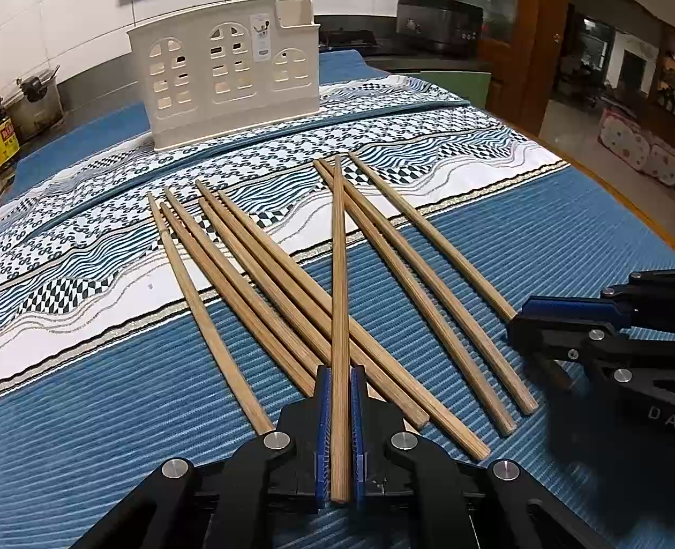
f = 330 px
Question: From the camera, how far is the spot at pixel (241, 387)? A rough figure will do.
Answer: About 13 cm.

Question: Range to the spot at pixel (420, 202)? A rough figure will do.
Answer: About 23 cm.

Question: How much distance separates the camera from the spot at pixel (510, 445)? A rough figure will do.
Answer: About 11 cm.

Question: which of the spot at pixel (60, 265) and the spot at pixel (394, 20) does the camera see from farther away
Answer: The spot at pixel (394, 20).

